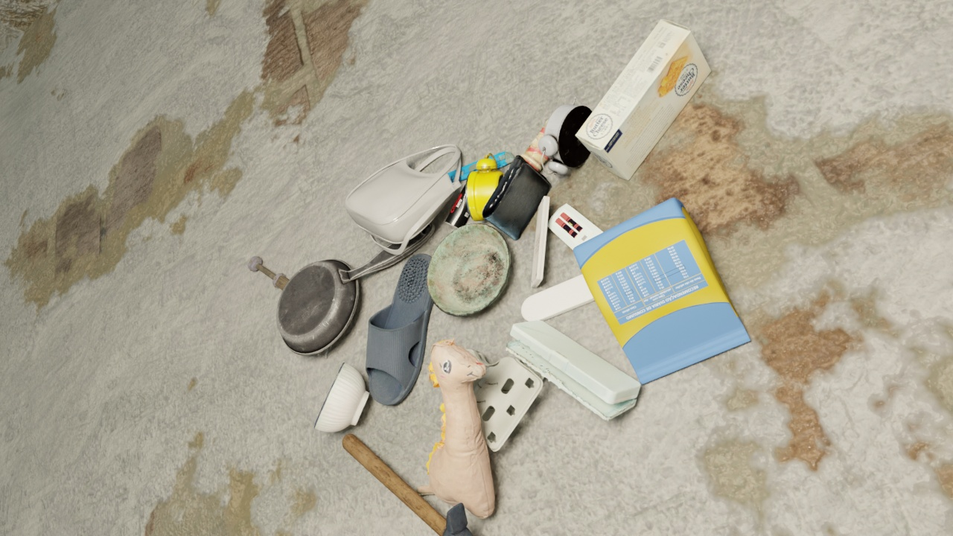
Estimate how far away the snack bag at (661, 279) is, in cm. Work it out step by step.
Edge pixels: (625, 221), (695, 363)
Actual size ≈ 21.2 cm
Apparent size = √((695 − 625)² + (363 − 221)²) = 158 px
Focal length ≈ 680 px
Depth = focal length × actual size / apparent size = 680 × 21.2 / 158 = 91.2 cm
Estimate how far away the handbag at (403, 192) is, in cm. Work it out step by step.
Edge pixels: (455, 145), (370, 235)
Actual size ≈ 21.8 cm
Apparent size = √((455 − 370)² + (235 − 145)²) = 124 px
Depth = focal length × actual size / apparent size = 680 × 21.8 / 124 = 119.5 cm
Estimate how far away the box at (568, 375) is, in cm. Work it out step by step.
Edge pixels: (511, 328), (634, 406)
Actual size ≈ 20.2 cm
Apparent size = √((634 − 511)² + (406 − 328)²) = 146 px
Depth = focal length × actual size / apparent size = 680 × 20.2 / 146 = 94.1 cm
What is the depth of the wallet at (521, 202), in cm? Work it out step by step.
Edge pixels: (535, 169), (497, 228)
Actual size ≈ 11.1 cm
Apparent size = √((535 − 497)² + (228 − 169)²) = 70 px
Depth = focal length × actual size / apparent size = 680 × 11.1 / 70 = 107.8 cm
